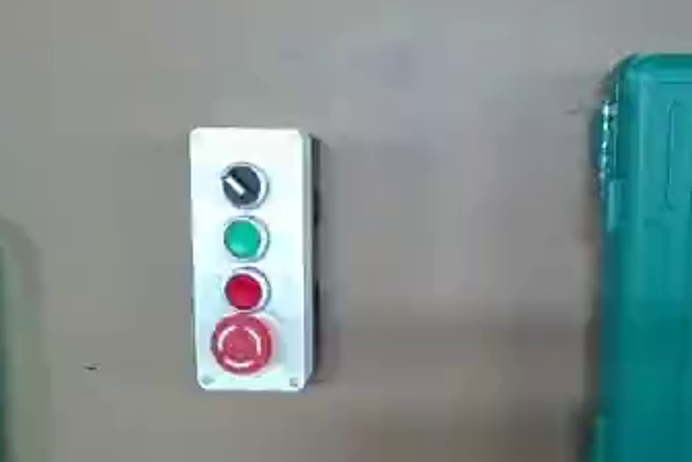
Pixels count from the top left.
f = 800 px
* **the red emergency stop button located at column 243, row 337 est. width:** 3.7 centimetres
* **depth of the red emergency stop button located at column 243, row 337:** 50.2 centimetres
